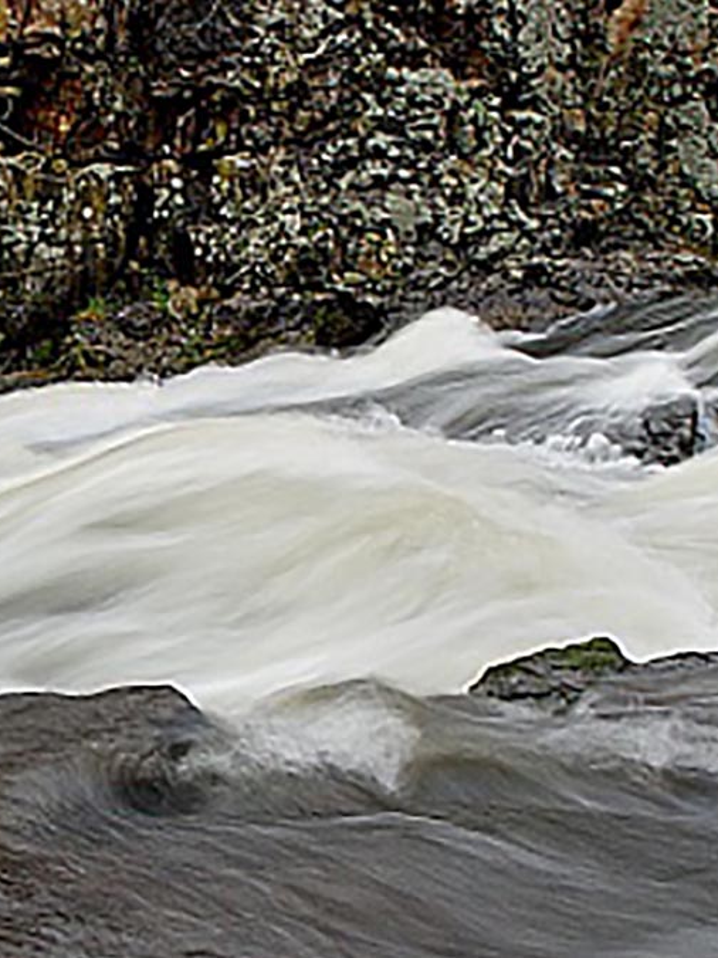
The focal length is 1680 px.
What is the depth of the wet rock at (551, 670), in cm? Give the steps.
Edges: (469, 694), (629, 659)
True size ≈ 35.2 cm
Size in pixels = √((629 - 469)² + (694 - 659)²) = 164 px
Distance from the camera = focal length · true size / size in pixels = 1680 · 35.2 / 164 = 360.6 cm
